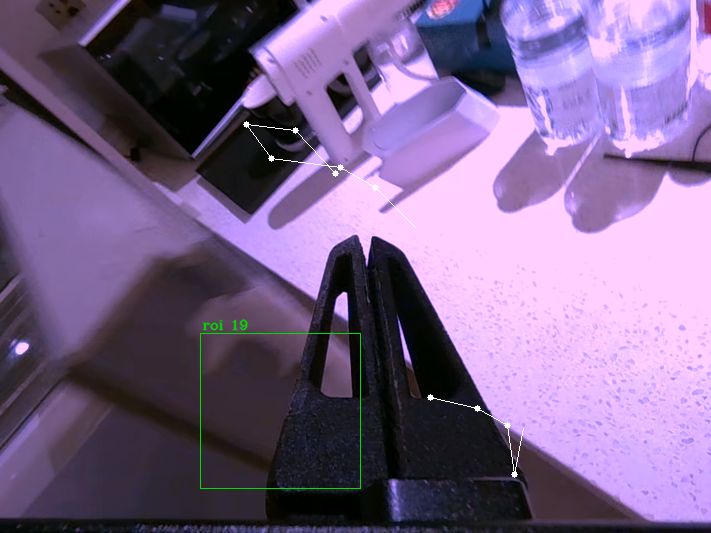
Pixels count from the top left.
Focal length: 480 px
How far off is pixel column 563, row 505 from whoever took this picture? 33.2 cm
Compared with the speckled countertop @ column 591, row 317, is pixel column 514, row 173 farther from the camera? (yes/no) yes
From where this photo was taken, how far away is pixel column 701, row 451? 31.5 cm
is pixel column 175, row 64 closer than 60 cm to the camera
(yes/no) no
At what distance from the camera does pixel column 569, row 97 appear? 46.3 cm
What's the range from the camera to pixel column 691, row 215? 40.1 cm
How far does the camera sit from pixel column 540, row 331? 40.5 cm
